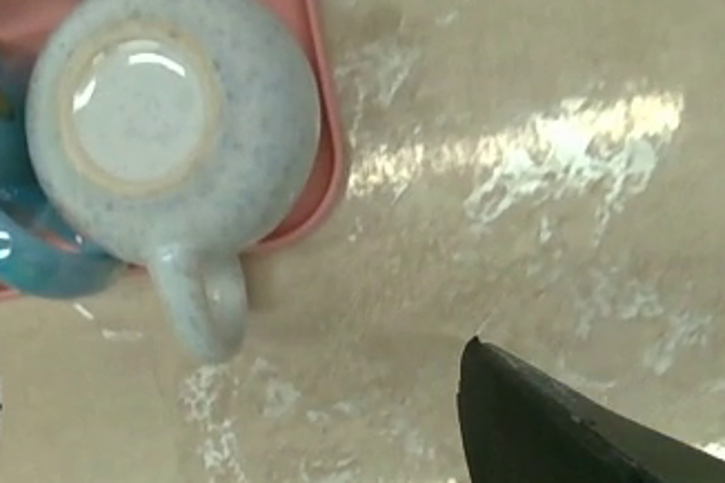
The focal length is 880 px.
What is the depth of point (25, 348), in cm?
37.1
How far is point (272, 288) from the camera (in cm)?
34.4
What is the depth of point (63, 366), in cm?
36.7
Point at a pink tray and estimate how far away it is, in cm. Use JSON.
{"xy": [16, 5], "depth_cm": 36.0}
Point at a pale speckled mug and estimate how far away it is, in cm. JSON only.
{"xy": [174, 94], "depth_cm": 25.5}
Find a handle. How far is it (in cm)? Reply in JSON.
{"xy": [199, 288], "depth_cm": 27.8}
